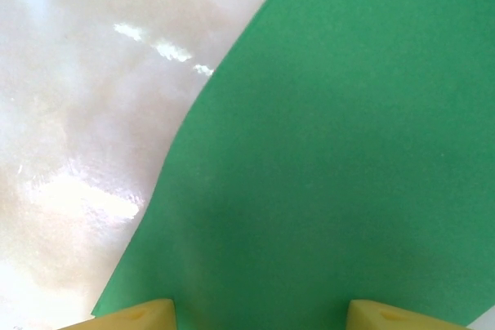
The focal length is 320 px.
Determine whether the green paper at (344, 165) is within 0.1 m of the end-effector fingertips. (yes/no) yes
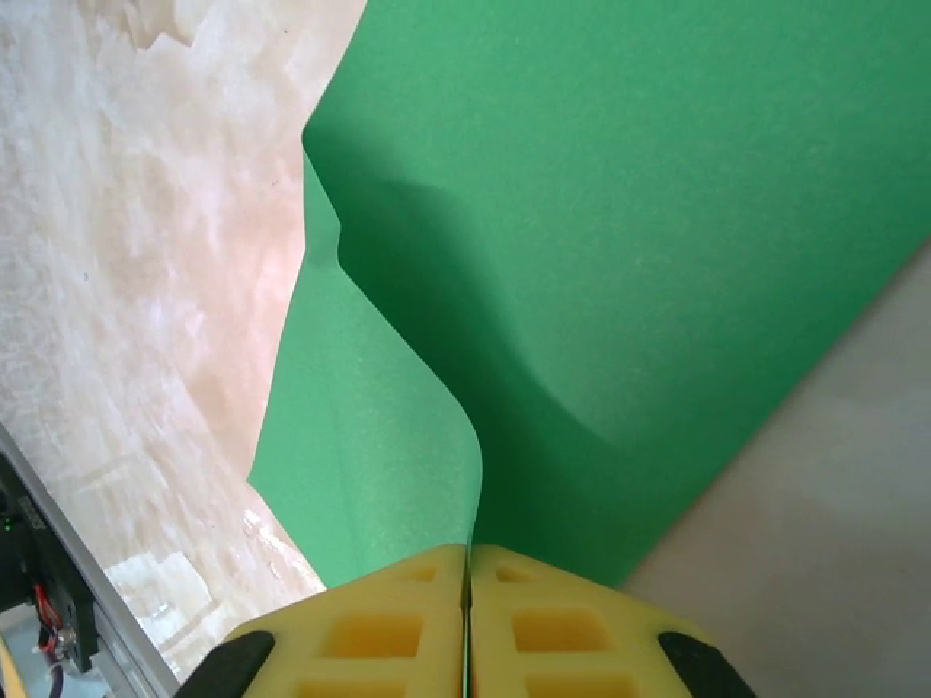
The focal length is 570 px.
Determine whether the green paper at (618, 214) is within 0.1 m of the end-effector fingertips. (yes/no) yes
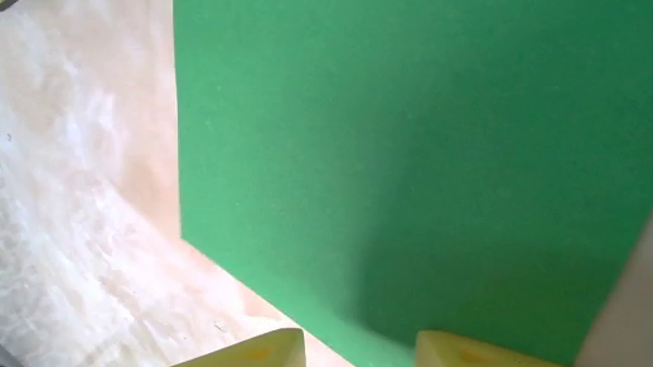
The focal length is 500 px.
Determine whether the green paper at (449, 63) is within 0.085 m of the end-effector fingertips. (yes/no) yes
